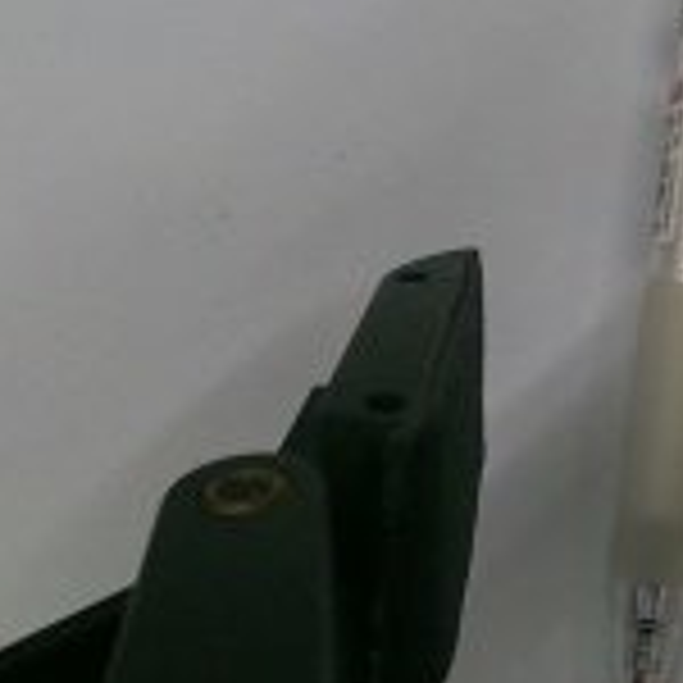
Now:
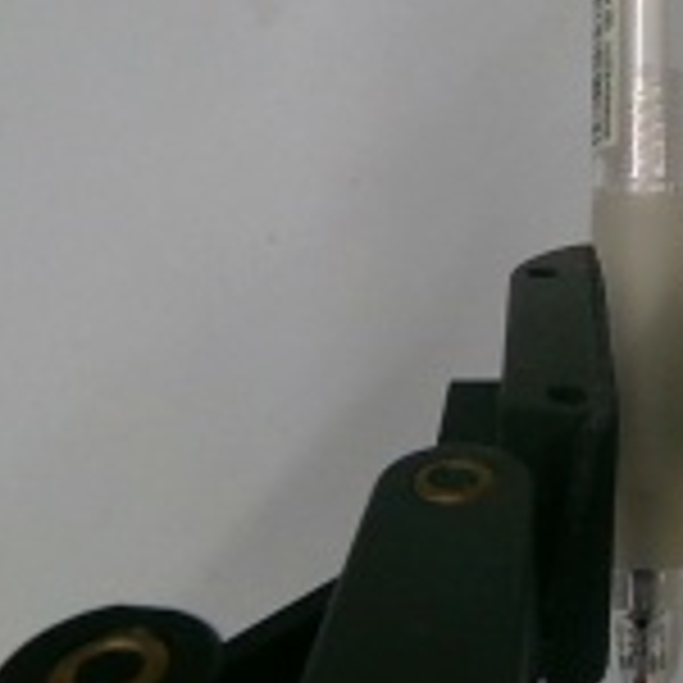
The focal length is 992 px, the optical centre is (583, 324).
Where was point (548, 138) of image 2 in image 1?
[603, 137]
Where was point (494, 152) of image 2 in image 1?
[530, 145]
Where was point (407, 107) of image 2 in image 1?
[424, 68]
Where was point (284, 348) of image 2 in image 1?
[228, 368]
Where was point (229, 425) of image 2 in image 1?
[143, 463]
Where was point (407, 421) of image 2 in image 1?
hidden
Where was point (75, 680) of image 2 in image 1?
on the gripper
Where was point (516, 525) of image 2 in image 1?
on the gripper
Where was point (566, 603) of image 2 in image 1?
on the gripper
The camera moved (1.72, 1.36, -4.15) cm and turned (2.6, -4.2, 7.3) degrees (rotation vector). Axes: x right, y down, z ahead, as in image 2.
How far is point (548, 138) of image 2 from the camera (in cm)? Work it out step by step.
In image 1: (603, 137)
Lens distortion: small
Without the rotation = (603, 137) rotated by (-2.6, 4.2, -7.3) degrees = (654, 177)
Shift in x = 654 - 548 = 106 px
Pixels from centre = 654 - 583 = 71 px
Depth = (focal length * move right - pixels from centre * move ahead) / shift = (992 * 1.72 - 71 * (-4.15)) / 106 = (1706.24 - (-294.65)) / 106 = 2000.89 / 106 = 18.9 cm
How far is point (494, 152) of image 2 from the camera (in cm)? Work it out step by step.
In image 1: (530, 145)
Lens distortion: small
Without the rotation = (530, 145) rotated by (-2.6, 4.2, -7.3) degrees = (583, 195)
Shift in x = 583 - 494 = 89 px
Pixels from centre = 583 - 583 = 0 px
Depth = (focal length * move right - pixels from centre * move ahead) / shift = (992 * 1.72 - 0 * (-4.15)) / 89 = (1706.24 - 0) / 89 = 1706.24 / 89 = 19.2 cm
